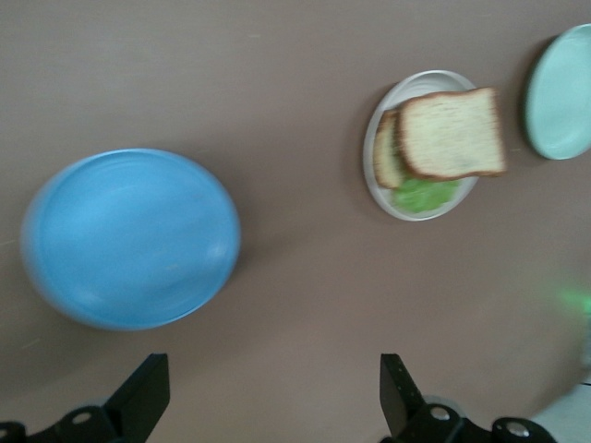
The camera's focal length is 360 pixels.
Depth comparison of the bread slice at (x=448, y=131) and the plate at (x=130, y=239): the farther is the bread slice.
The bread slice at (x=448, y=131) measures 13.6 centimeters across.
